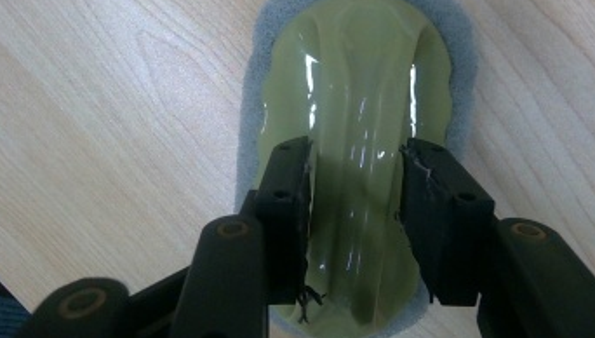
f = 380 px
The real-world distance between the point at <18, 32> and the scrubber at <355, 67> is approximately 5.7in.
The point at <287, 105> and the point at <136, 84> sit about 3.2in from each other.
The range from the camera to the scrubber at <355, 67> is 3.6in.
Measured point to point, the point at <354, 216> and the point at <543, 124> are 3.9in apart.
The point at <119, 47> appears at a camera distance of 6.0in.
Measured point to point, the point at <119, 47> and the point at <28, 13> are 1.5in apart.
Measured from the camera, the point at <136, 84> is 6.1in away.
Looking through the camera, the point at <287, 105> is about 4.1in away.
